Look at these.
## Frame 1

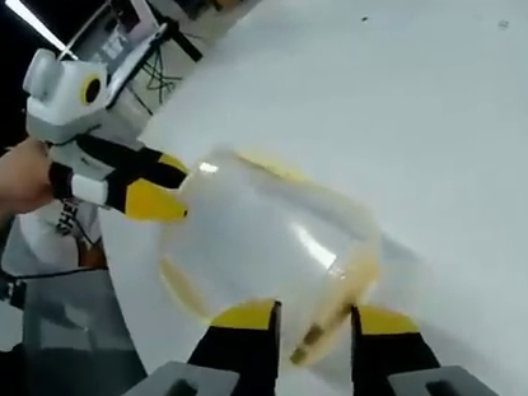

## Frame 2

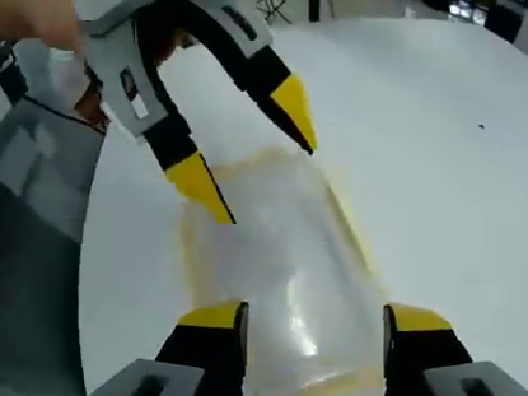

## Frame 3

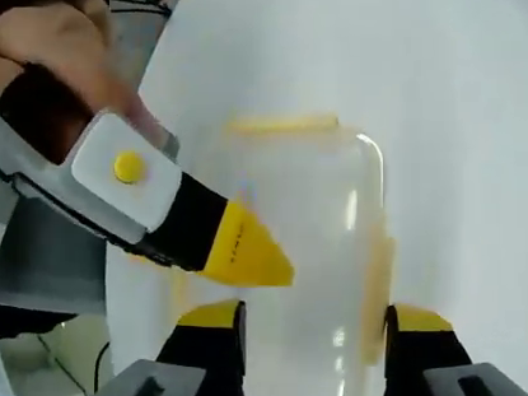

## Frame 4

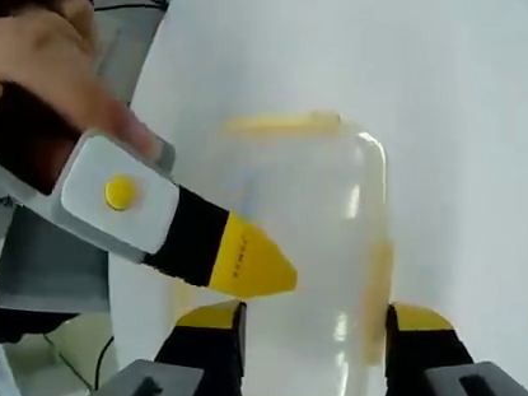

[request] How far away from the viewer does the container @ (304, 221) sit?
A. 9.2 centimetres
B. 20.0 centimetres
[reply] B. 20.0 centimetres
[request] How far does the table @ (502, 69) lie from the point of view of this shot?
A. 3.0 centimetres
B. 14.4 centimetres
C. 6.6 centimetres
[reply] B. 14.4 centimetres
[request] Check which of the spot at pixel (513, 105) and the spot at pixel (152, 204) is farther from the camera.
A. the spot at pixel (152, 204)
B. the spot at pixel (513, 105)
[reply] B. the spot at pixel (513, 105)
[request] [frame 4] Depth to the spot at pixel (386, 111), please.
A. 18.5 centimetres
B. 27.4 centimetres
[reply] A. 18.5 centimetres
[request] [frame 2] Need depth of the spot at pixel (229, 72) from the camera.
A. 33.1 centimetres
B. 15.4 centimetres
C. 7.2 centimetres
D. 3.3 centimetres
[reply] B. 15.4 centimetres
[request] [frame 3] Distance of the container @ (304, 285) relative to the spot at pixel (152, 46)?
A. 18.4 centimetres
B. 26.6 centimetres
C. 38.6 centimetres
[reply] C. 38.6 centimetres
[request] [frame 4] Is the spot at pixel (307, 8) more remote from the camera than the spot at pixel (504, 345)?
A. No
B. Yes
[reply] B. Yes
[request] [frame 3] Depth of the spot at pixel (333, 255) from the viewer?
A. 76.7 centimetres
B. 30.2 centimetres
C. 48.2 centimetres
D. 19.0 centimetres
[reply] D. 19.0 centimetres
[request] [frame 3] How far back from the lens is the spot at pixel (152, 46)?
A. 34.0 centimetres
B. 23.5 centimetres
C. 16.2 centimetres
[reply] A. 34.0 centimetres
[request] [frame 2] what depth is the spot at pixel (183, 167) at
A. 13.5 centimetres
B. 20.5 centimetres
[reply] A. 13.5 centimetres
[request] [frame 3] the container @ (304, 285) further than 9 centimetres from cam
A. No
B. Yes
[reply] B. Yes
